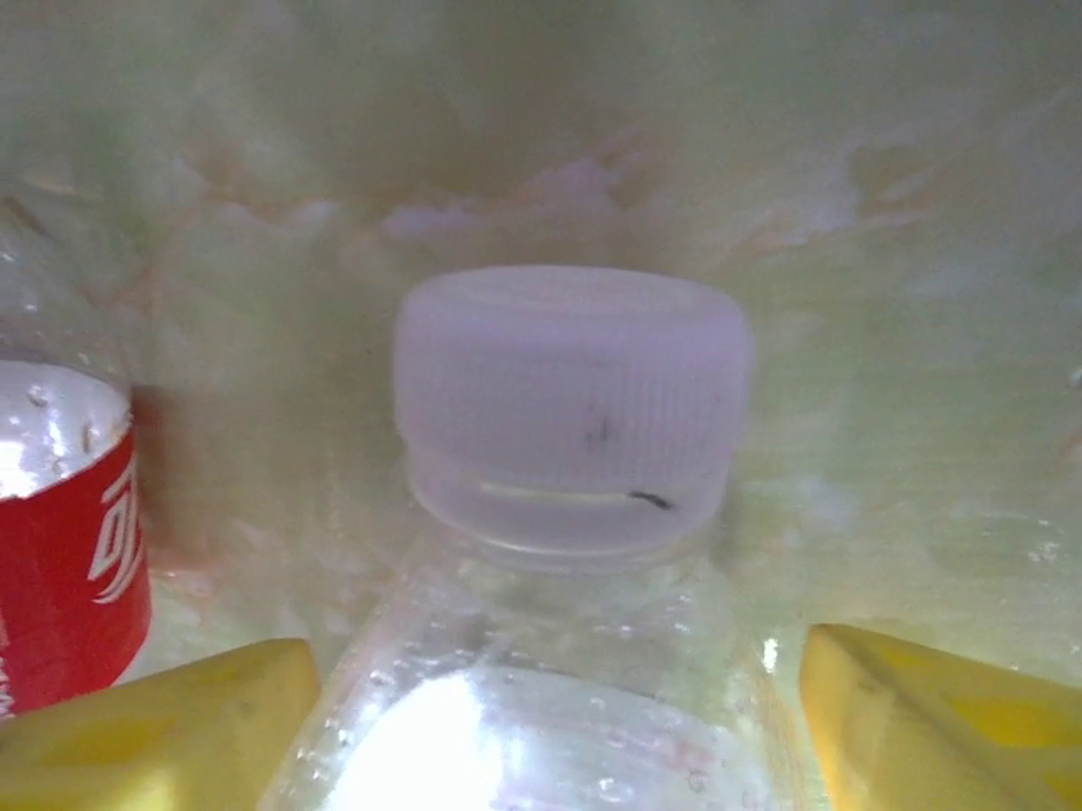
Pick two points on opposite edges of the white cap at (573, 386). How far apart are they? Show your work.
Physical span ≈ 3.8 cm
Edges: (573, 267), (573, 555)
Span in the image = 555 - 267 = 288 px
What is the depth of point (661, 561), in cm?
9.4
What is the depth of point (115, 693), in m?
0.074
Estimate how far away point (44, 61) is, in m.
0.108
